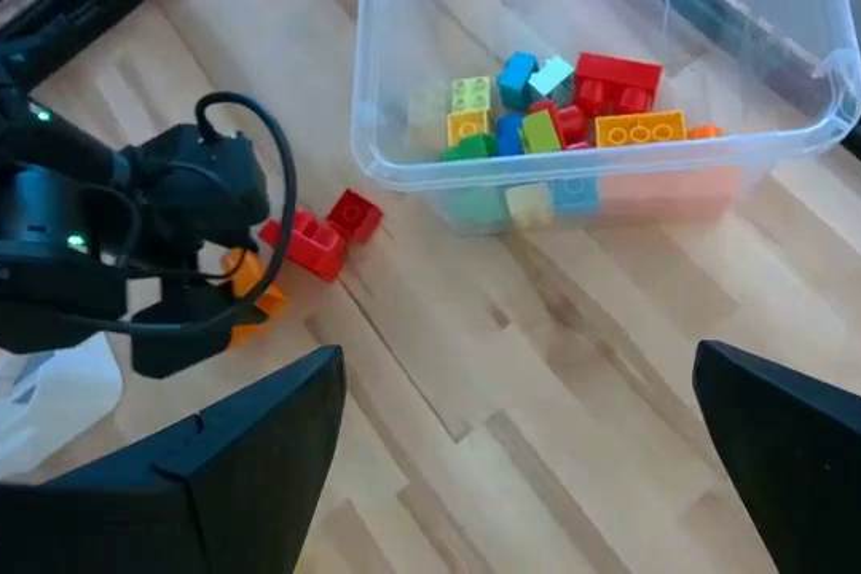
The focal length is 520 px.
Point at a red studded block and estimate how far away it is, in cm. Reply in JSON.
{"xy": [356, 216], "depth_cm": 41.5}
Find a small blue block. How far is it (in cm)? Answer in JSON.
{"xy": [520, 66], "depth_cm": 40.3}
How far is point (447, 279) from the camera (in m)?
0.410
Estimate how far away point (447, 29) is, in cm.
46.9
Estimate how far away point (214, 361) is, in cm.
42.8
